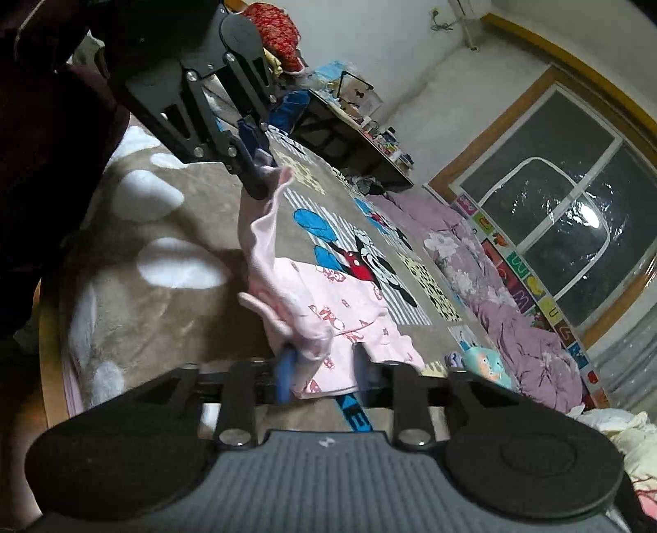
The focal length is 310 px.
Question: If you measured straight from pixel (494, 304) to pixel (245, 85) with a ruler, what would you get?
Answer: approximately 1555 mm

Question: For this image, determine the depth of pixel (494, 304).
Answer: approximately 1396 mm

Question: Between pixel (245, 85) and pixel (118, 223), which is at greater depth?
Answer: pixel (118, 223)

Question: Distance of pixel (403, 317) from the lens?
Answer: approximately 552 mm

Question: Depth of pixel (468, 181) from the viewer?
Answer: approximately 1882 mm

